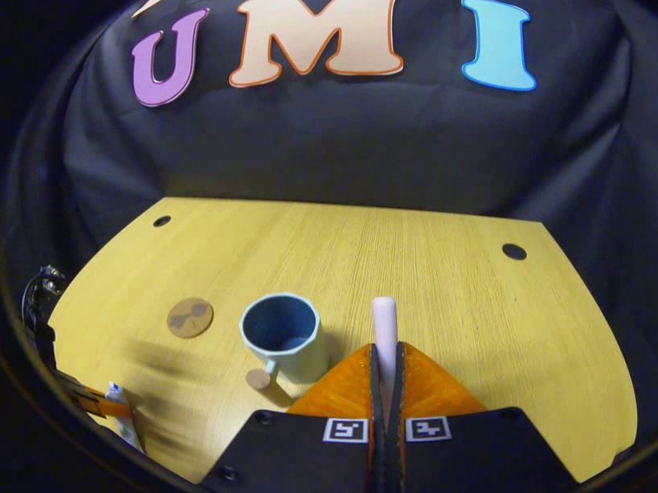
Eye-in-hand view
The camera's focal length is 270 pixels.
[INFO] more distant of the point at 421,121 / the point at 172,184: The point at 172,184.
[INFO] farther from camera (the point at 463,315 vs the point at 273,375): The point at 463,315.
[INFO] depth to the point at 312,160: 54 cm.
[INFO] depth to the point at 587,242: 47 cm.
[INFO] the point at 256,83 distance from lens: 44 cm.
